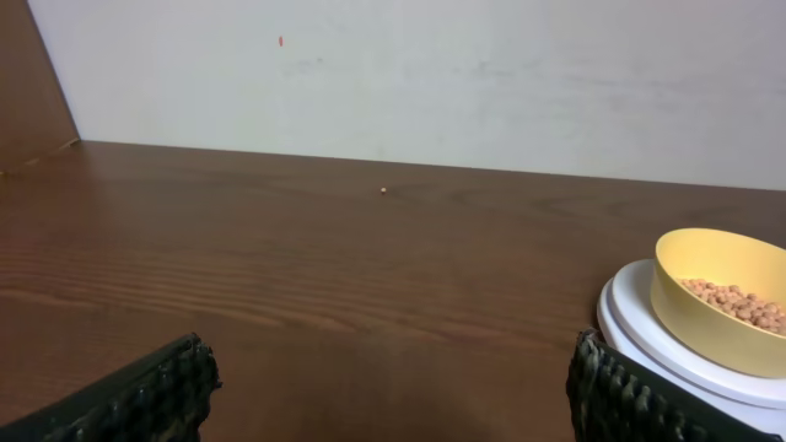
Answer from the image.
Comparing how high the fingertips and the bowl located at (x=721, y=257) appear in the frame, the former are lower.
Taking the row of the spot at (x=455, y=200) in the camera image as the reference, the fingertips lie below it.
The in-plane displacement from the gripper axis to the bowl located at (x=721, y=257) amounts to 25.8 centimetres to the right and 9.0 centimetres down.
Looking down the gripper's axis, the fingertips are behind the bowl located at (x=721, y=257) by 19.8 centimetres.
